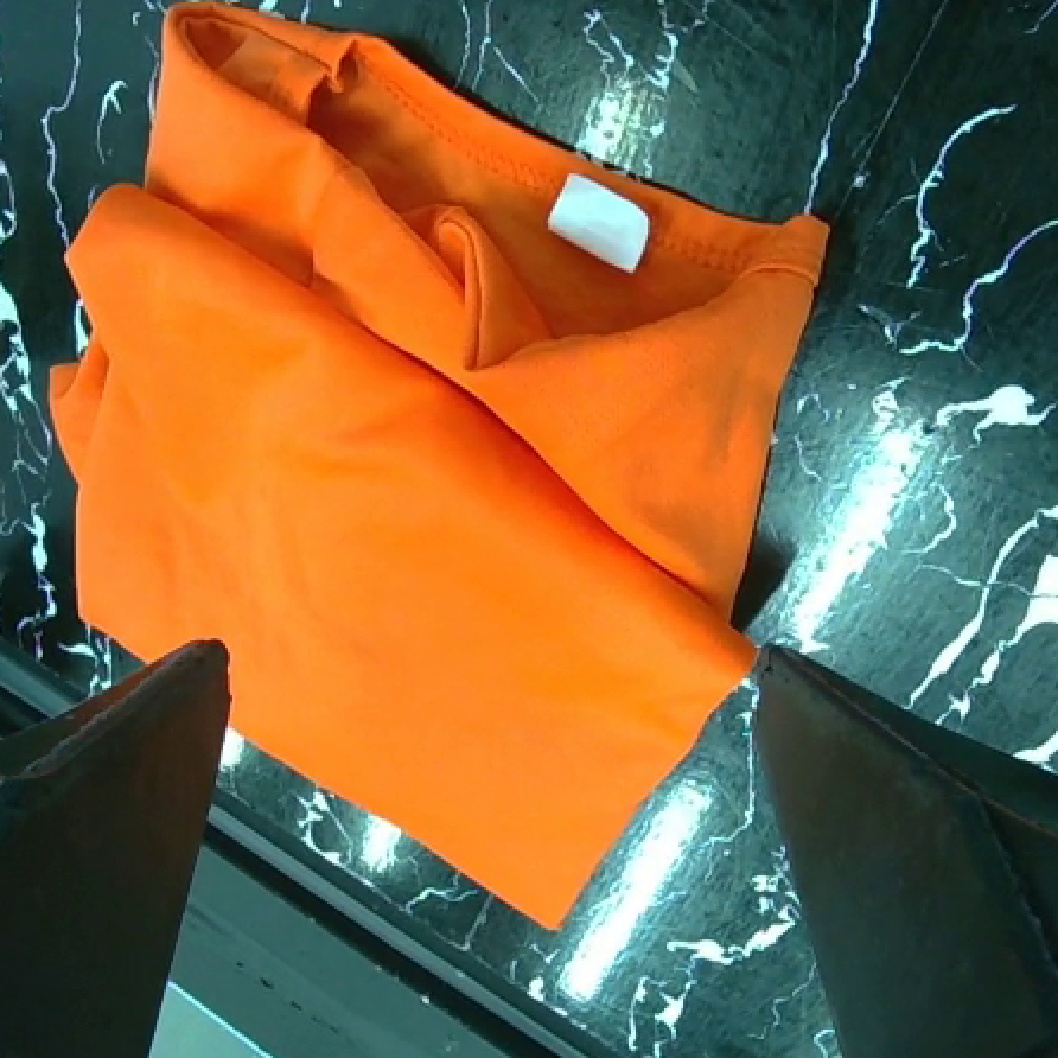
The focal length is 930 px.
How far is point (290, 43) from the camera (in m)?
0.247
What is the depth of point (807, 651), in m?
0.261
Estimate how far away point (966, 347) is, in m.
0.213
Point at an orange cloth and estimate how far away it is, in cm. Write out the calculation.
Position in the image: (394, 444)
Endpoints: (94, 330), (732, 593)
Apparent size = √((732 − 94)² + (593 − 330)²) = 690 px
True size ≈ 19.7 cm
Distance = focal length × true size ÷ apparent size = 930 × 19.7 ÷ 690 = 26.6 cm
